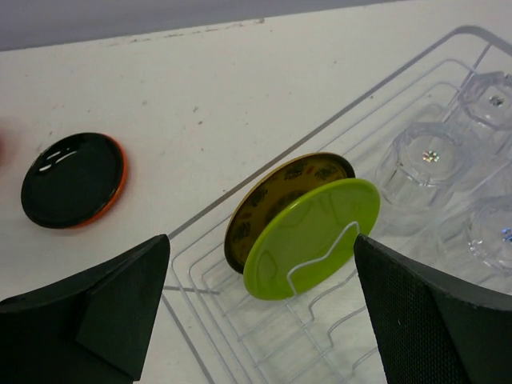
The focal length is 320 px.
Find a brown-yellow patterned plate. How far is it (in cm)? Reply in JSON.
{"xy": [312, 171], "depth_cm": 29.4}
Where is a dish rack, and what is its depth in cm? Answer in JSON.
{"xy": [314, 336], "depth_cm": 33.1}
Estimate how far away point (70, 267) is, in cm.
40.6
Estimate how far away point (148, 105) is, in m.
0.495
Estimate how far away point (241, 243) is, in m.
0.298
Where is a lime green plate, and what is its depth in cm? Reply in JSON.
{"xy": [299, 236], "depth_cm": 27.6}
